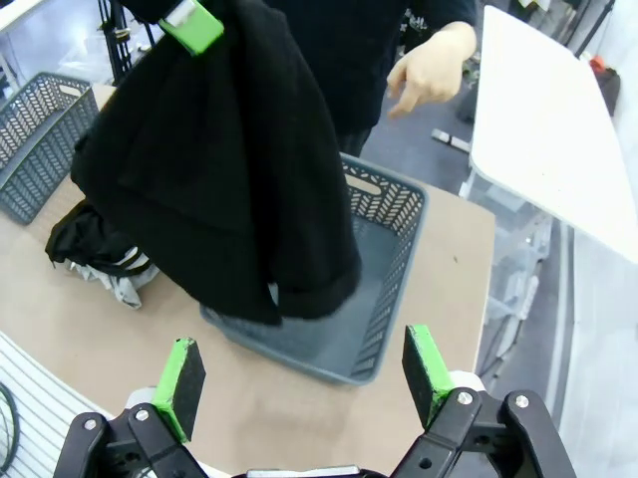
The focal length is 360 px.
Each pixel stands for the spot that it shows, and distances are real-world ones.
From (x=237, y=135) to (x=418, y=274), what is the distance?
0.463 metres

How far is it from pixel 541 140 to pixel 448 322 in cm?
64.6

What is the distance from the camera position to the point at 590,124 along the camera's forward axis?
950 millimetres

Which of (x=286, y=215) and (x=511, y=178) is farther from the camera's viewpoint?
(x=511, y=178)

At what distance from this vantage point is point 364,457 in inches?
17.91

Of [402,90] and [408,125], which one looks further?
[408,125]

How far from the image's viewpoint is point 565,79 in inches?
42.21

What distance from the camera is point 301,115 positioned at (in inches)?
8.42

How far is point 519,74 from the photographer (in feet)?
3.274

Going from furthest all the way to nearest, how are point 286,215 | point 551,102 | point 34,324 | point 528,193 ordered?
point 551,102 → point 528,193 → point 34,324 → point 286,215

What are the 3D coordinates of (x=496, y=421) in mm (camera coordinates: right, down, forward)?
(52, 50, 88)

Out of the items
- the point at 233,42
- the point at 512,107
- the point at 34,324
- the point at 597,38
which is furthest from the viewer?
the point at 597,38

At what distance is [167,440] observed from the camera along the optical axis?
0.260 ft

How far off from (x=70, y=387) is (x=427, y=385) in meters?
0.561

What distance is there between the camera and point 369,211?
60.9 cm

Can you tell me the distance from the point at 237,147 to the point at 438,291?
0.474 metres

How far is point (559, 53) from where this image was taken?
1193 mm

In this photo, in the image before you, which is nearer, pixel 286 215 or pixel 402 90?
pixel 286 215

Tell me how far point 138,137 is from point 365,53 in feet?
1.999

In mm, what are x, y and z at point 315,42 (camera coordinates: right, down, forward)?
(-7, -412, 645)

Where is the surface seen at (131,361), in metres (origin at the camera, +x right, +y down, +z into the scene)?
(-0.281, 0.171, 0.474)

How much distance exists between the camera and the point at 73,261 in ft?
1.627

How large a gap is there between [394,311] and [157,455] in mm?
378
